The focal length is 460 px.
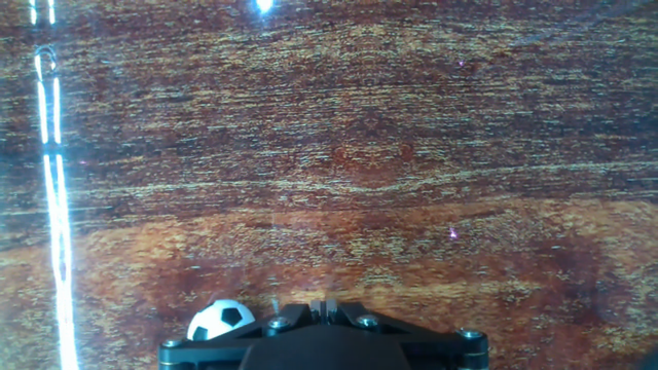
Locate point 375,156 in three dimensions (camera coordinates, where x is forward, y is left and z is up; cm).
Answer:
(26.7, -2.5, 1.4)

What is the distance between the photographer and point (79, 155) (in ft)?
0.85

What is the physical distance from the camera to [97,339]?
0.27 m

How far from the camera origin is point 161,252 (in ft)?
0.87

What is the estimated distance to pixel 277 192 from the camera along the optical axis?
0.27 metres

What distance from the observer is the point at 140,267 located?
0.868 ft

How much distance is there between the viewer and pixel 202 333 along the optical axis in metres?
0.23

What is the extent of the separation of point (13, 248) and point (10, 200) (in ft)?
0.09

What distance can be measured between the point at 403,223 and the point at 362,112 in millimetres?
68

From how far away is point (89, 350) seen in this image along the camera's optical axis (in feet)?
0.87

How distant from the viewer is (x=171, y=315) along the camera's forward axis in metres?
0.27

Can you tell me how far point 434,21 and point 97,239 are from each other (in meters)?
0.23

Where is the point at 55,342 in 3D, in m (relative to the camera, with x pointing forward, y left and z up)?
(0.264, 0.157, -0.092)

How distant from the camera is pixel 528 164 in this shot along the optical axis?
0.890ft

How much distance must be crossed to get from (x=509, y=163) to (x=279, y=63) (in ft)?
0.48

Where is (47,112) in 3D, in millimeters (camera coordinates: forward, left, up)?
(259, 158, 38)

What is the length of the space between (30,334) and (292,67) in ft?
0.70

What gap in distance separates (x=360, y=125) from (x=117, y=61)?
0.459ft
